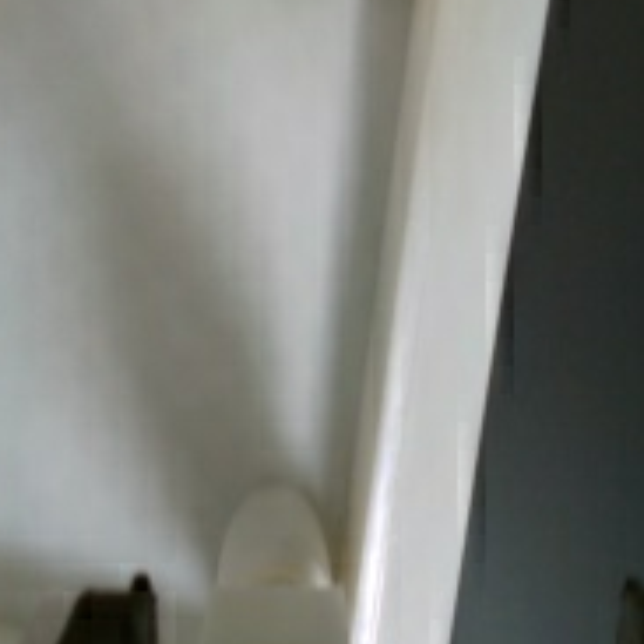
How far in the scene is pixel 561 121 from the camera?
0.158m

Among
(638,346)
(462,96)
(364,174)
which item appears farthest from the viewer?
(638,346)

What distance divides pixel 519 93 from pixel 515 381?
61 millimetres

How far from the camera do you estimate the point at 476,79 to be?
0.127 metres

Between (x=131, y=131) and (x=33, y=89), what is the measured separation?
2.4cm

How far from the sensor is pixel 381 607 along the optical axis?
5.87 inches

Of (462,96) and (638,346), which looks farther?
(638,346)

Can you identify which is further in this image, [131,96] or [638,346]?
[638,346]

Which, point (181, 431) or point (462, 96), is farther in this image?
point (181, 431)

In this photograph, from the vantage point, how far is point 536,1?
125 millimetres

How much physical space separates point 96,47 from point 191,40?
0.023m

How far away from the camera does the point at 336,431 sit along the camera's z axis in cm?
16.4

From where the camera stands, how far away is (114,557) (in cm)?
16.4

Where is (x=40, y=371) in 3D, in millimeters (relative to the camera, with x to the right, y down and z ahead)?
(-76, 8, 155)

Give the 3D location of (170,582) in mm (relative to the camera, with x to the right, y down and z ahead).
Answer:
(-45, 43, 167)

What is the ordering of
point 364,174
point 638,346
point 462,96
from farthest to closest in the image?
point 638,346, point 364,174, point 462,96

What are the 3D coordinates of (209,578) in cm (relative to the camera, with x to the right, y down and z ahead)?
(-3.4, 4.3, 16.9)

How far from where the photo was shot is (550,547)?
0.184 meters

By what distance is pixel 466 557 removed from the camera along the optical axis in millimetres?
181

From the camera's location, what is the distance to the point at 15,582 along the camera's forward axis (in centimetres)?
16.3

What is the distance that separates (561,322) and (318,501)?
0.081 meters

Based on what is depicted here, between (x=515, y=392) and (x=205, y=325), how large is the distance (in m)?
0.095

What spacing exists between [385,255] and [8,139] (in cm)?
9.8
